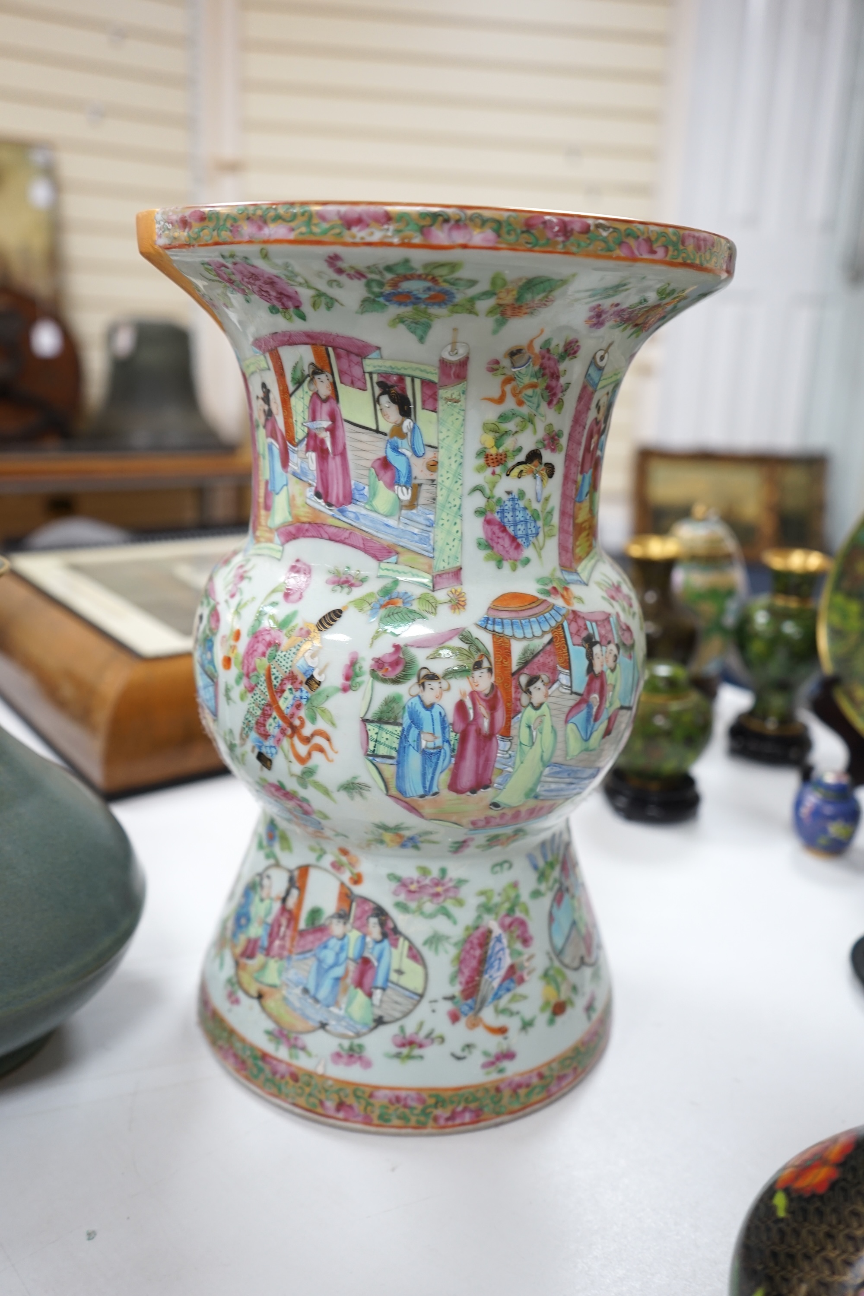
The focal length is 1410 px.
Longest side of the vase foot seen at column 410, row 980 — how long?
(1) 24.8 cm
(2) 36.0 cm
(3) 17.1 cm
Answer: (3)
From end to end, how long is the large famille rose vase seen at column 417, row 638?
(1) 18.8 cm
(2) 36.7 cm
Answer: (2)
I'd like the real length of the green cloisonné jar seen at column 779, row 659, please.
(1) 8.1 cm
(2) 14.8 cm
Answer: (2)
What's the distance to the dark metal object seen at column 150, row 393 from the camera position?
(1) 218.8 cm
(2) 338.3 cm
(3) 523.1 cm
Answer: (1)
